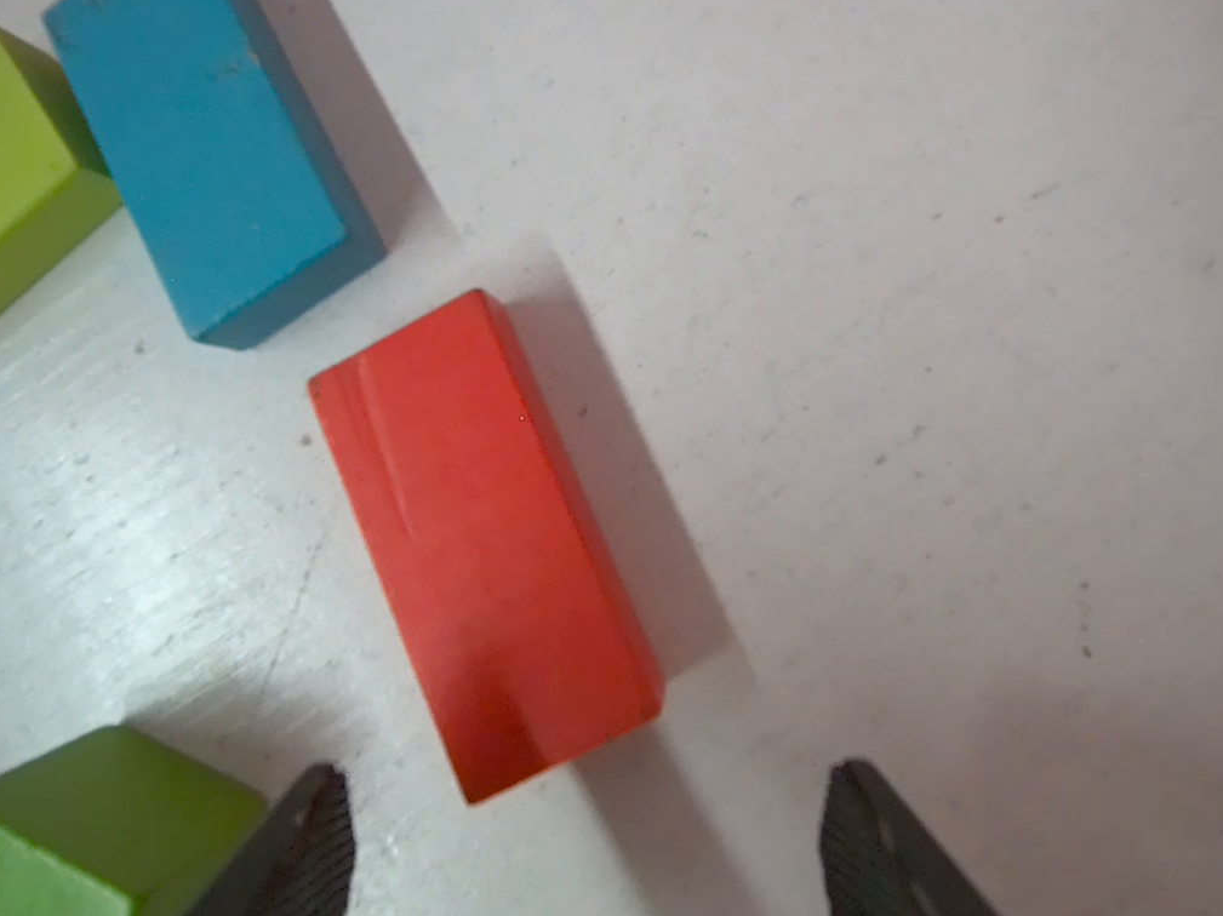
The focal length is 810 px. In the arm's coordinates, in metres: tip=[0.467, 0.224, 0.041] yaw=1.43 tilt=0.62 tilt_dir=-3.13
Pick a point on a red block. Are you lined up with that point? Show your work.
Red block: at (526, 640)
Spot straight below the gripper: (612, 768)
Error right in the image ≈ -0.011 m
Error up in the image ≈ 0.015 m
Image right, in the arm's axes = (cos(yaw), sin(yaw)) = (cos(1.43), sin(1.43)) = (0.140, 0.990)
Image up, in the arm's axes = (-sin(yaw), cos(yaw)) = (-0.990, 0.140)
Move = error right × image right + error up × image up = -0.011 × (0.140, 0.990) + 0.015 × (-0.990, 0.140) = (-0.016, -0.009) m
Goal = tip + move = (0.467, 0.224) + (-0.016, -0.009) = (0.451, 0.215) m
Distance to move = √((-0.016)² + (-0.009)²) = 0.018 m
Lined up (within 0.02 m)? 0.018 < 0.02, so yes
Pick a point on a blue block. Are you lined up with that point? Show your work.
Blue block: at (194, 106)
Spot straight below the gripper: (612, 768)
Error right in the image ≈ -0.065 m
Error up in the image ≈ 0.089 m
Image right, in the arm's axes = (cos(yaw), sin(yaw)) = (cos(1.43), sin(1.43)) = (0.140, 0.990)
Image up, in the arm's axes = (-sin(yaw), cos(yaw)) = (-0.990, 0.140)
Move = error right × image right + error up × image up = -0.065 × (0.140, 0.990) + 0.089 × (-0.990, 0.140) = (-0.097, -0.052) m
Goal = tip + move = (0.467, 0.224) + (-0.097, -0.052) = (0.370, 0.172) m
Distance to move = √((-0.097)² + (-0.052)²) = 0.110 m
Lined up (within 0.02 m)? 0.110 ≥ 0.02, so no
